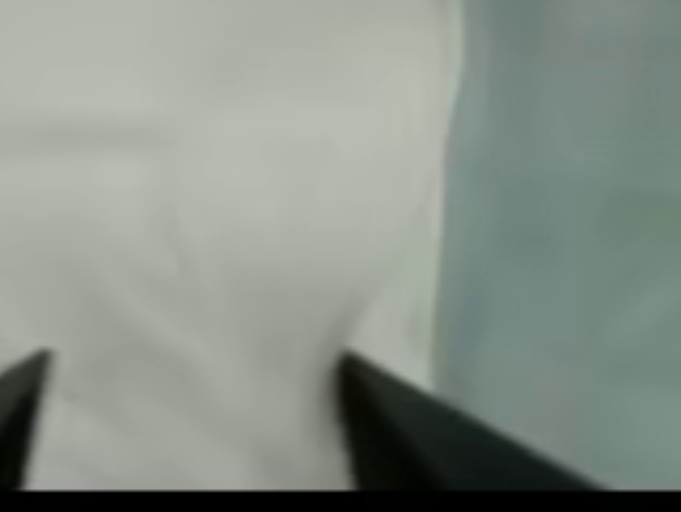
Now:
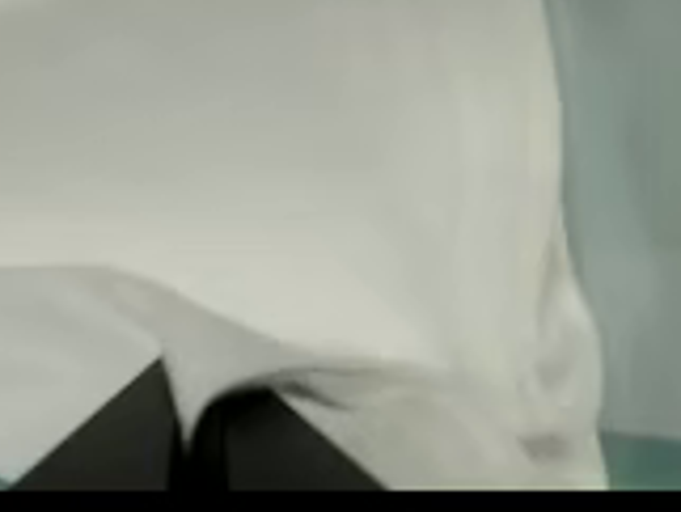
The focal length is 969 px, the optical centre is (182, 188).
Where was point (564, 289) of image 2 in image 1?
[401, 346]
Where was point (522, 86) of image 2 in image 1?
[402, 155]
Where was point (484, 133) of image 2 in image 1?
[355, 186]
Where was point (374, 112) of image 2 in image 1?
[247, 138]
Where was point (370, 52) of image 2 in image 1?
[253, 79]
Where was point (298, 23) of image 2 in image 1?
[182, 30]
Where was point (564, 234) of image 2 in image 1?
[412, 299]
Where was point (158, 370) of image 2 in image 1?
on the gripper
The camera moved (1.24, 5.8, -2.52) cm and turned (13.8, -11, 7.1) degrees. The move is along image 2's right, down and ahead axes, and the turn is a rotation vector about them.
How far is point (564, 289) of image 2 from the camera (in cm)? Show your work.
In image 1: (401, 346)
Lens distortion: small
With the camera's turn undone = (401, 346) rotated by (-13.8, 11, -7.1) degrees = (670, 575)
Parallax in y = 575 − 289 = 286 px
Pixels from centre = 575 − 188 = 387 px
Depth = (focal length × move down − pixels from centre × move ahead) / parallax = (969 × 5.8 − 387 × (-2.52)) / 286 = (5620.2 − (-975.24)) / 286 = 6595.44 / 286 = 23.1 cm
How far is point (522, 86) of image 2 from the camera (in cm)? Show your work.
In image 1: (402, 155)
Lens distortion: small
With the camera's turn undone = (402, 155) rotated by (-13.8, 11, -7.1) degrees = (625, 355)
Parallax in y = 355 − 86 = 269 px
Pixels from centre = 355 − 188 = 167 px
Depth = (focal length × move down − pixels from centre × move ahead) / parallax = (969 × 5.8 − 167 × (-2.52)) / 269 = (5620.2 − (-420.84)) / 269 = 6041.04 / 269 = 22.5 cm
